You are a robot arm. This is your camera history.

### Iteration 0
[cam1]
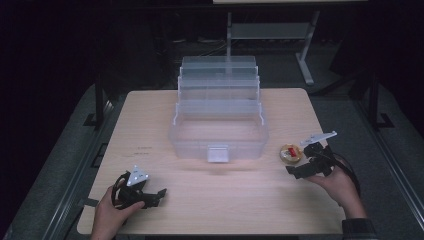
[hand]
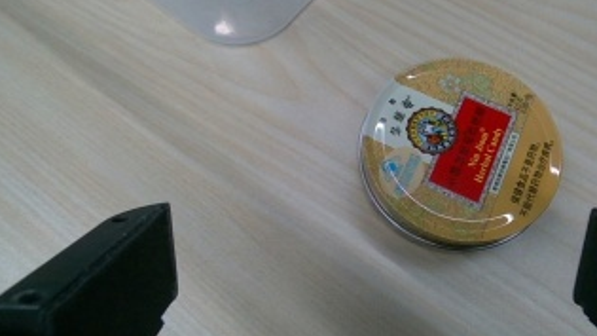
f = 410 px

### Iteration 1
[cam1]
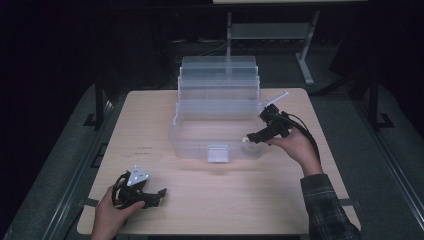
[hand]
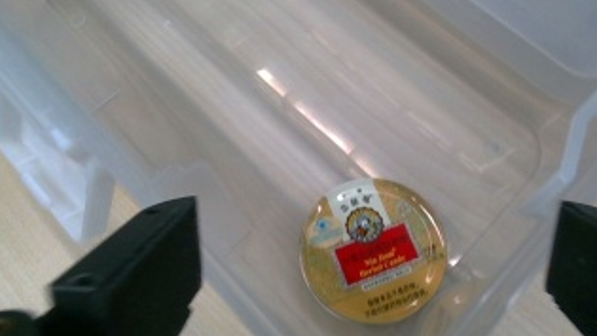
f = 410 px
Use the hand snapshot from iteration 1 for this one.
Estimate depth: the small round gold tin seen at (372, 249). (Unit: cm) Roughly 19.5 cm
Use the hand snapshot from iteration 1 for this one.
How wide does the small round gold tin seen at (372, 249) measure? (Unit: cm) Roughly 6.9 cm
